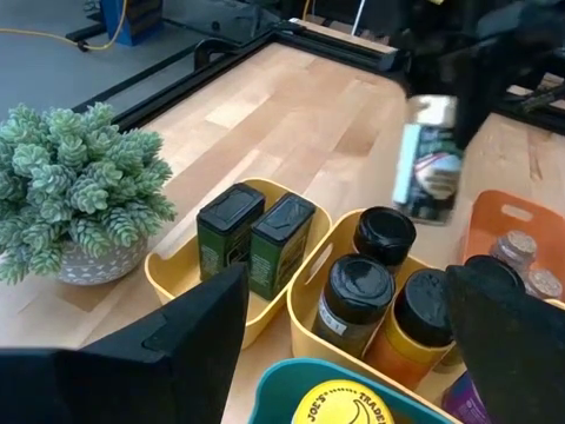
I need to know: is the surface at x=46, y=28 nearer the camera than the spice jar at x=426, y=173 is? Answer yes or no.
no

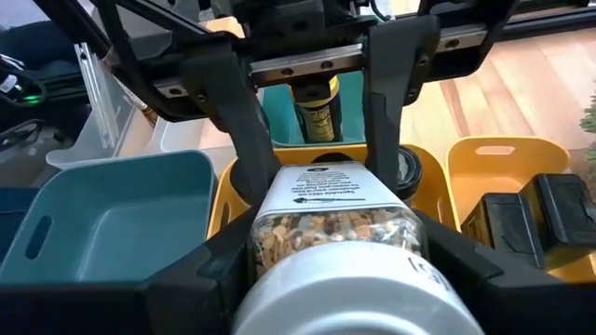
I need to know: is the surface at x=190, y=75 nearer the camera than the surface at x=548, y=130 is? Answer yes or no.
yes

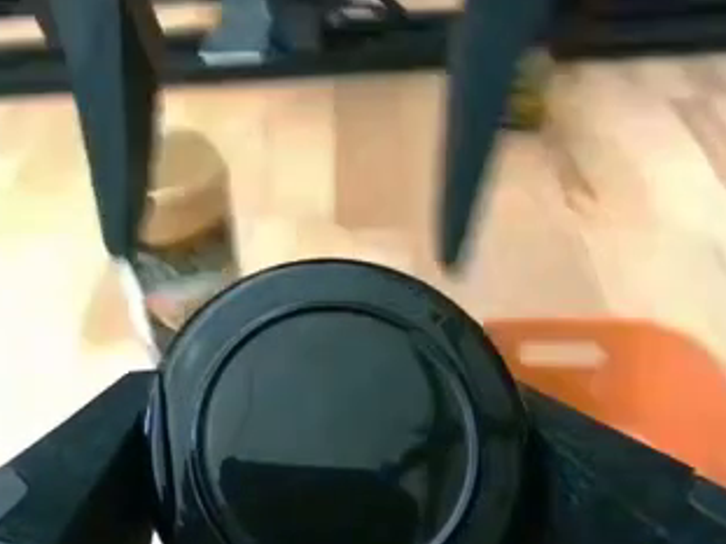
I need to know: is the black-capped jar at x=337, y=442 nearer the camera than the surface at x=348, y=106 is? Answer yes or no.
yes

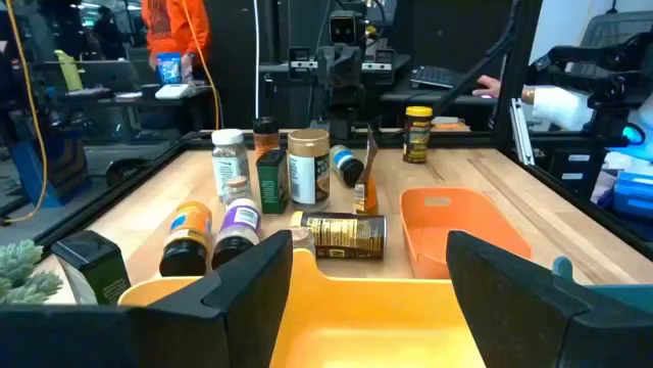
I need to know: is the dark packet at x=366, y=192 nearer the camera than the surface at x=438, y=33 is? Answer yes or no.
yes

